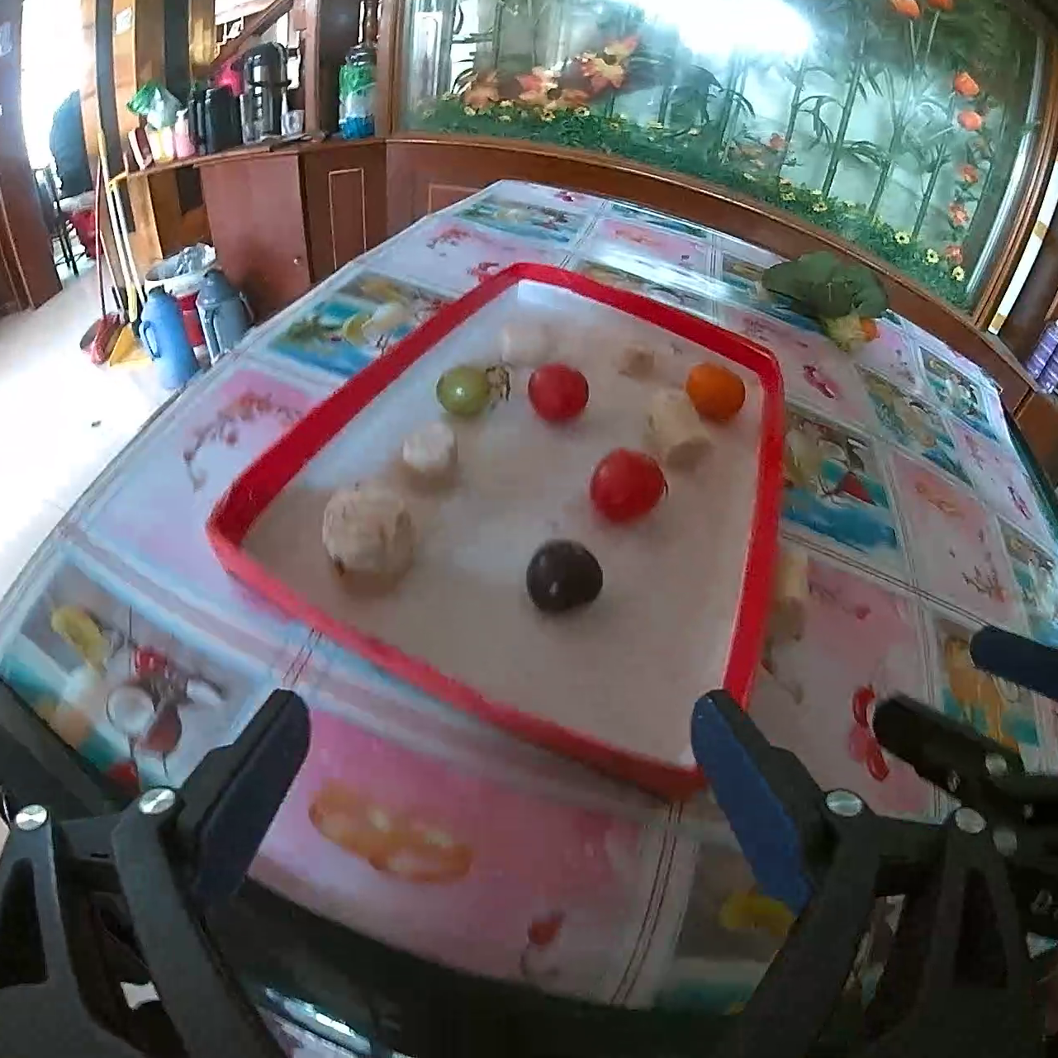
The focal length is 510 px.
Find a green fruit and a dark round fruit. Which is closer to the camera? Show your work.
Green fruit: pixel (462, 392), depth ~ 24.3 cm
Dark round fruit: pixel (562, 578), depth ~ 17.6 cm
Comparison: 17.6 < 24.3
Answer: dark round fruit
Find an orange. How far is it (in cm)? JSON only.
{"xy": [714, 388], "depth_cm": 25.8}
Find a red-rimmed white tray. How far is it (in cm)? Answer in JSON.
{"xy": [604, 683], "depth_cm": 17.6}
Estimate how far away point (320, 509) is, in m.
0.206
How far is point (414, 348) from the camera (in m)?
0.259
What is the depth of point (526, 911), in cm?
12.7
